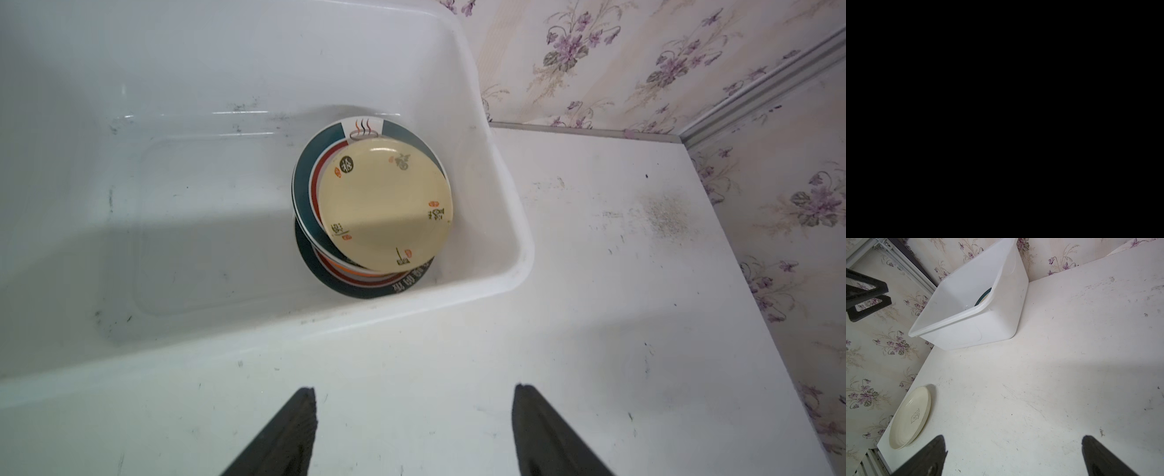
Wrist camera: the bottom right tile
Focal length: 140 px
Question: left or right for the bin near x=966, y=329
Reply in plain English.
Answer: Left, judging by the image.

Question: Question for the scene: gripper goes 0.49 m ahead in its facing direction — is the bin near x=966, y=329 still beyond it? Write 1 for yes and 0 for no.
Answer: 0

